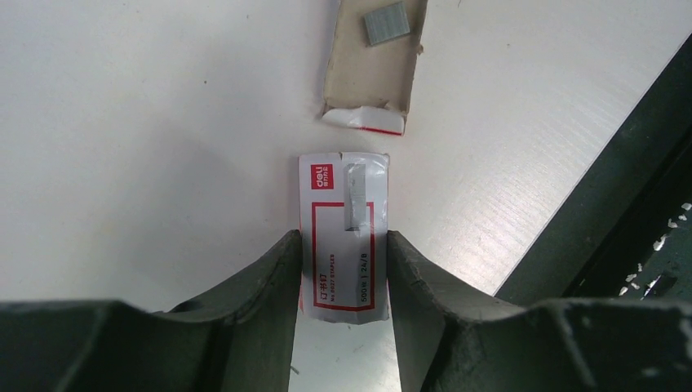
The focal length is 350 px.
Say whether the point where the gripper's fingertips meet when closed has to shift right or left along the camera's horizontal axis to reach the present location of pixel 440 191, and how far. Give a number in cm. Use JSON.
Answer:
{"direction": "right", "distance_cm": 4.2}

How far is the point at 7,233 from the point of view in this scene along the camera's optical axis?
165mm

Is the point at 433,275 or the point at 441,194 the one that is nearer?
the point at 433,275

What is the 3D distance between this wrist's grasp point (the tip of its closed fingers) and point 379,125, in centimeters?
5.2

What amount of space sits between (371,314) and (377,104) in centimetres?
9.0

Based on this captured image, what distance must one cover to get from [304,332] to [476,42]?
5.92 inches

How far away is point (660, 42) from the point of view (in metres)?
0.151

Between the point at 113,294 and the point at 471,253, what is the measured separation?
166mm

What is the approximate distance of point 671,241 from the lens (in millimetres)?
149

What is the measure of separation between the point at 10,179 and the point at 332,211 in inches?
6.18

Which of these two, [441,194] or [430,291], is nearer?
[430,291]

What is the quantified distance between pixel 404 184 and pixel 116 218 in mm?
134

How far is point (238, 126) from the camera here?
0.524 ft

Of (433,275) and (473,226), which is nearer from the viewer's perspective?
(433,275)

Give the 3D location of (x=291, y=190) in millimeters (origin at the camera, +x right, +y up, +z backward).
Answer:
(-26, 4, -159)

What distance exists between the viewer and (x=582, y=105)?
0.501 feet

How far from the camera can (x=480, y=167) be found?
15.5cm

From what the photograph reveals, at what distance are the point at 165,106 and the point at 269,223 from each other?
0.238ft

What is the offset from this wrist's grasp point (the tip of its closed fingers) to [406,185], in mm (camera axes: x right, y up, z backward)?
(28, 23, -7)

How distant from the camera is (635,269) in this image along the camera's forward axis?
0.494 feet

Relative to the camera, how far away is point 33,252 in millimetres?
165

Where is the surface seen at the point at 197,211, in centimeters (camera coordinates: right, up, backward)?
(-7.0, -0.6, -16.1)

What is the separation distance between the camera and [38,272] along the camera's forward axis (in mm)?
165

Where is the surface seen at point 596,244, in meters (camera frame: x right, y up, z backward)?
(0.110, -0.020, -0.155)

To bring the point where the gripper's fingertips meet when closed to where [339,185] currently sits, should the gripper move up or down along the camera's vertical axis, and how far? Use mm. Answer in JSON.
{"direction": "up", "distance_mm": 22}
